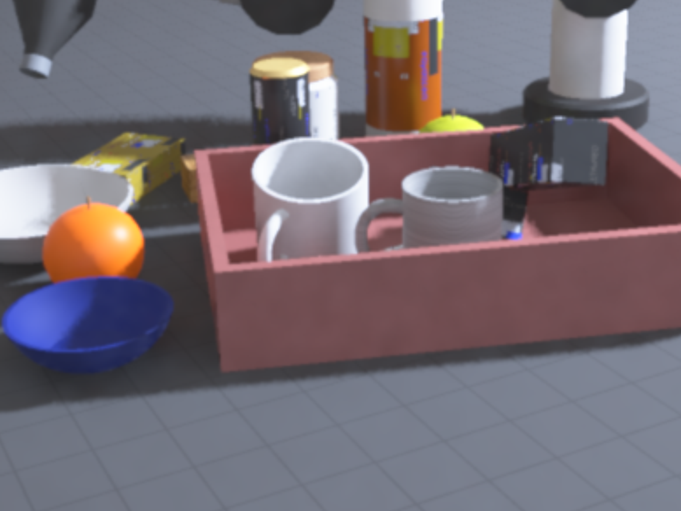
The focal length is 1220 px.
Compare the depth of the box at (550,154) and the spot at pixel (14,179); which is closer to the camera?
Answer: The box at (550,154).
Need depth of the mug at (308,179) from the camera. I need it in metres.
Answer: 1.011 metres.
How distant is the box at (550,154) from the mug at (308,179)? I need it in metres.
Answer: 0.218 metres.
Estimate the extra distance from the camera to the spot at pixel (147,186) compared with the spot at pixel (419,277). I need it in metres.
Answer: 0.328 metres.
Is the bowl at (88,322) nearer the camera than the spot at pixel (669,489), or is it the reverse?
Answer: The spot at pixel (669,489).
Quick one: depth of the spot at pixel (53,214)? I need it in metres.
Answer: 1.106 metres.
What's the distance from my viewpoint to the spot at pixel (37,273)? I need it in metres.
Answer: 1.003 metres.
